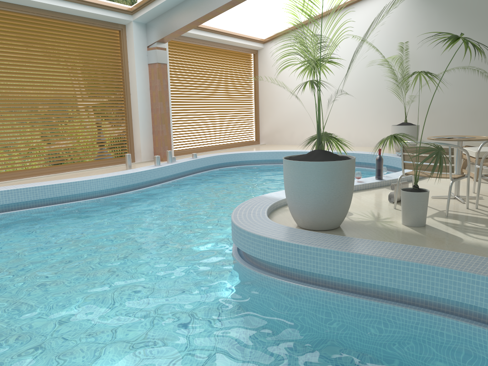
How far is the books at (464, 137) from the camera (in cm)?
479.6
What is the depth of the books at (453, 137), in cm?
485.5
